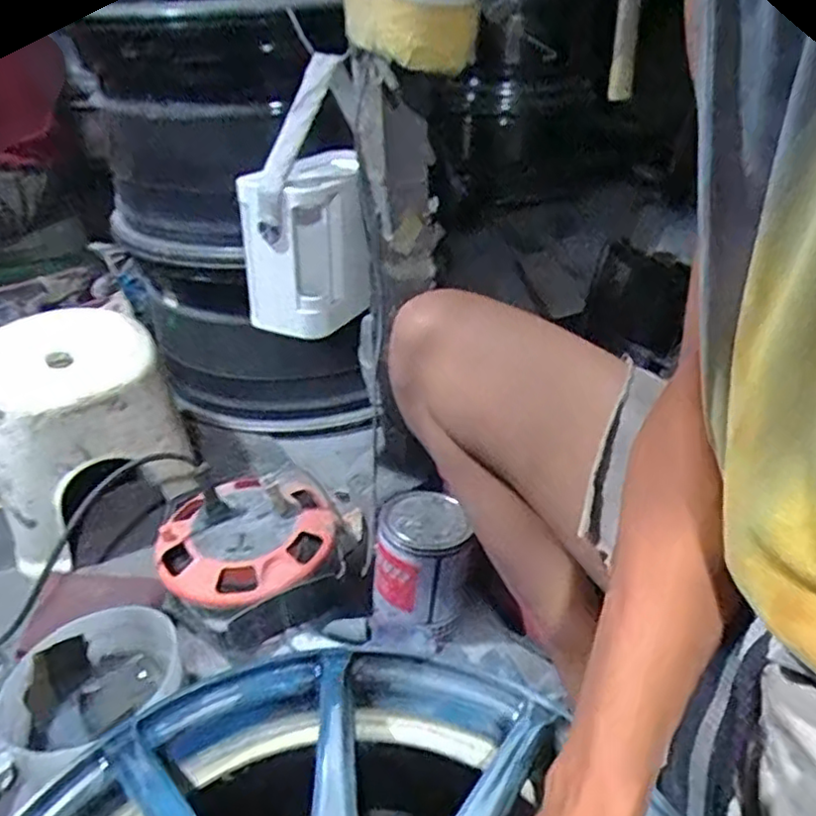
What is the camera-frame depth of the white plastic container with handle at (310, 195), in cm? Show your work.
Edge pixels: (310, 59), (334, 334)
True span across the line of sight: about 29.7 cm
Apparent span = sqrt((334 - 310)^2 + (334 - 59)^2) = 276 px
Focal length: about 680 px
Distance from the camera = focal length * true span / apparent span = 680 * 29.7 / 276 = 73.2 cm
